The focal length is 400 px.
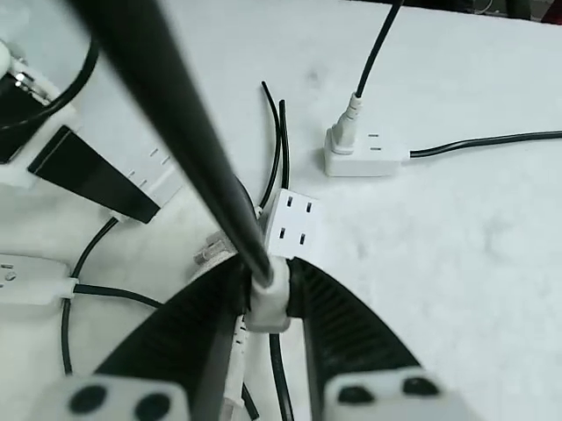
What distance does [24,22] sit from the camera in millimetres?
412

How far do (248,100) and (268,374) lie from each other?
0.677 feet

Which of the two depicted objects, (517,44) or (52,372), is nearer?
(52,372)

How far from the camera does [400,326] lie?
8.50 inches

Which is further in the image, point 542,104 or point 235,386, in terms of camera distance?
point 542,104

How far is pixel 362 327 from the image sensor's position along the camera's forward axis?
9.6 centimetres

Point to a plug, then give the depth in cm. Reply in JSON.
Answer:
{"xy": [266, 306], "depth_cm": 12.3}

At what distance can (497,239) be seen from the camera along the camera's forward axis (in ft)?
0.794

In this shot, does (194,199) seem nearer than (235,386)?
No

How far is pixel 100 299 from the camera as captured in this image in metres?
0.235

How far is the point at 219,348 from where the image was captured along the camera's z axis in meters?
0.097

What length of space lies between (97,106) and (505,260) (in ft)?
1.042

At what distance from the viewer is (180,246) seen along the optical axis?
25.0 cm

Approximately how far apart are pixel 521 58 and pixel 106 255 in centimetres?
35.9

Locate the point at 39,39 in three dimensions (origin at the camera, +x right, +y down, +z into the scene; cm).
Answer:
(-23.2, -16.4, 39.3)

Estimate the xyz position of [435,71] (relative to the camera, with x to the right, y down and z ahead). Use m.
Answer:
(0.131, -0.110, 0.330)

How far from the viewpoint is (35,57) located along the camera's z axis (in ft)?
1.236

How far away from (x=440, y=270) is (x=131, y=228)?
0.193 meters
